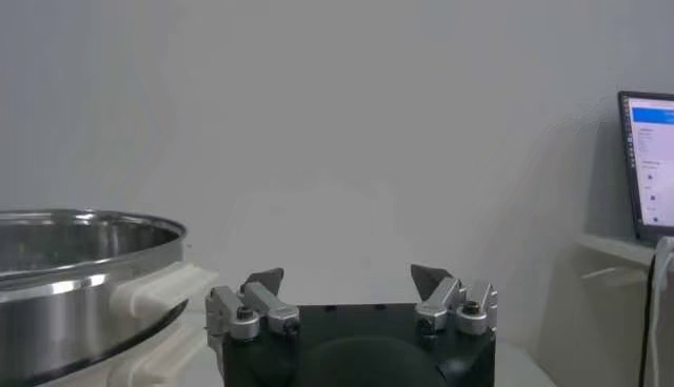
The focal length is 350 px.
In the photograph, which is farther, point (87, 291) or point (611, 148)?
point (611, 148)

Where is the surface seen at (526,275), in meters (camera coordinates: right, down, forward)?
(0.352, 0.142, 0.649)

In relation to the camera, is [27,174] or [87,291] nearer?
[87,291]

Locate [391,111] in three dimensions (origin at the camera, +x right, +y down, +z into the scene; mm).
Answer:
(96, -161, 638)

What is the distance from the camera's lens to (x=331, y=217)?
0.66 meters

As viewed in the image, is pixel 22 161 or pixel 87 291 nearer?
pixel 87 291

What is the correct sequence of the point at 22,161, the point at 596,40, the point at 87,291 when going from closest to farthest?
the point at 87,291 → the point at 596,40 → the point at 22,161

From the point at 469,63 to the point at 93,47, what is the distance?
2.344 feet

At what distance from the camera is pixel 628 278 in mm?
534

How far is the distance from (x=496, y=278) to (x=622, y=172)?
300 mm

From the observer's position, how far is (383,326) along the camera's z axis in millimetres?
156

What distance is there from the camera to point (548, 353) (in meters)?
0.65

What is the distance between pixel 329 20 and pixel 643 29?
558 millimetres

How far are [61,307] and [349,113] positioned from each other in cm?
51.7

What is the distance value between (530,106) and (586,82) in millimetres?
106

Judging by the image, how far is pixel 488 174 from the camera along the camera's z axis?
0.64m

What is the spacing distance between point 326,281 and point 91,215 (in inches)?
15.40

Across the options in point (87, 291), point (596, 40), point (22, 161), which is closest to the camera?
point (87, 291)

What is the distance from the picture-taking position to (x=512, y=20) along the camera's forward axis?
2.022 ft

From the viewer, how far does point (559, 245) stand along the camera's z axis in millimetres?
642

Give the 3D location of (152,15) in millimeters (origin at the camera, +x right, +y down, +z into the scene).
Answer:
(-354, -349, 650)

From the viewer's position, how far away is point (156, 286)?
0.28 metres

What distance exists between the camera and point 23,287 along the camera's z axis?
21.1 centimetres
